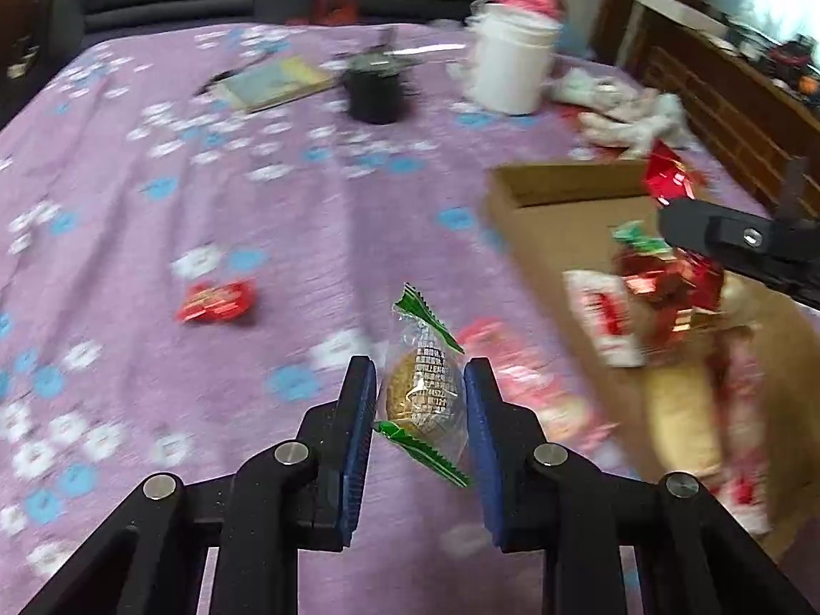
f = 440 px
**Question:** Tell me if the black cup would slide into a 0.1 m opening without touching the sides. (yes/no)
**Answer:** yes

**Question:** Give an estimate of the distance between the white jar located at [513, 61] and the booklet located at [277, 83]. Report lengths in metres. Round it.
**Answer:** about 0.25 m

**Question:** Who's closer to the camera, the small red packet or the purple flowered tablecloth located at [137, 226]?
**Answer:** the small red packet

